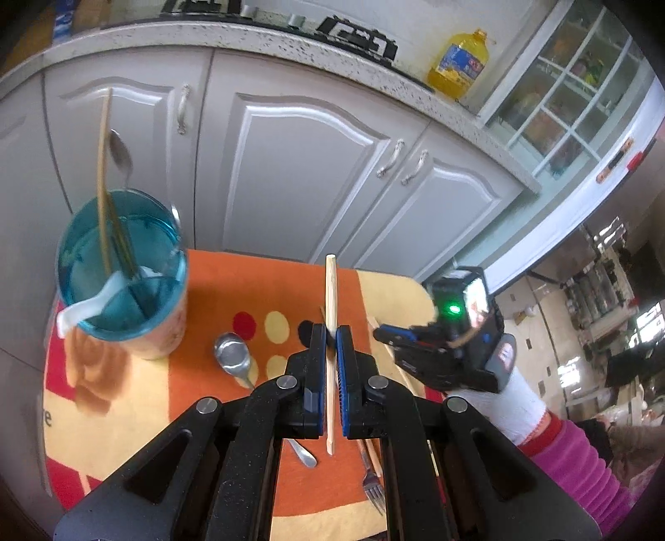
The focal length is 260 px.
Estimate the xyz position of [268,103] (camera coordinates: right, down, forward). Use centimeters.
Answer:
(-11.1, -31.1, 38.9)

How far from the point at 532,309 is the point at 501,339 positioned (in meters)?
1.73

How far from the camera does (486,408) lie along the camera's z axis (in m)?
0.20

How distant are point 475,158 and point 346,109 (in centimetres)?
35.1

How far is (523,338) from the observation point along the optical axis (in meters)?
1.39

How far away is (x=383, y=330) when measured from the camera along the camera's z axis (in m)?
0.33

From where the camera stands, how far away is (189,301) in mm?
275

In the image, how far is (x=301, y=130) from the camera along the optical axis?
1.467 ft

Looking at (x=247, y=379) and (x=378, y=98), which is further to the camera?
(x=378, y=98)

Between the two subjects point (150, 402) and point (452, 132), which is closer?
point (150, 402)

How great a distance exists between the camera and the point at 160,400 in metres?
0.20

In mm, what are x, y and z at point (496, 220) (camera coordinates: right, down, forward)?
(620, -193, 789)

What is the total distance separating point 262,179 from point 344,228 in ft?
0.91

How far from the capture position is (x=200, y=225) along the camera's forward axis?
25.07 inches

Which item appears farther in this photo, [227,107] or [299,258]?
[299,258]

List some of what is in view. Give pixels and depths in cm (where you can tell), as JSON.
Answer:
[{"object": "blue-rimmed floral cup", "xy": [124, 300], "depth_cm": 16.8}, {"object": "fork", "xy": [374, 491], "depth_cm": 22.4}, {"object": "yellow oil bottle", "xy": [457, 63]}, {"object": "pale chopstick", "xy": [331, 291], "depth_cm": 12.4}]

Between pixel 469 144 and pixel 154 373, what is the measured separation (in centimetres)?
71.6

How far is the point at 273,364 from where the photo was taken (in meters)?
0.28
